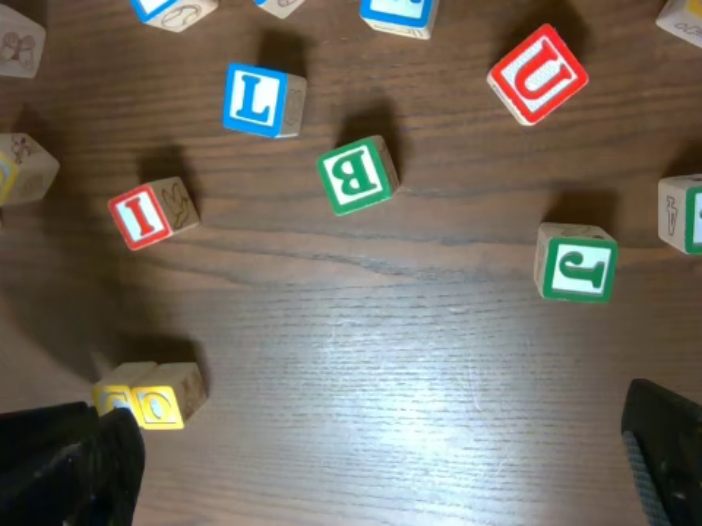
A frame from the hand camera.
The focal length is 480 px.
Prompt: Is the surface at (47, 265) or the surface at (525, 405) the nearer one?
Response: surface at (525, 405)

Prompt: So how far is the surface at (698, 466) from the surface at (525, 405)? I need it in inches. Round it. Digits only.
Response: 8

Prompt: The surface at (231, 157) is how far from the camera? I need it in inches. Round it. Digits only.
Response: 11

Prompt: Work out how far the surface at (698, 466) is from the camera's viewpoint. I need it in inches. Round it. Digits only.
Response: 3

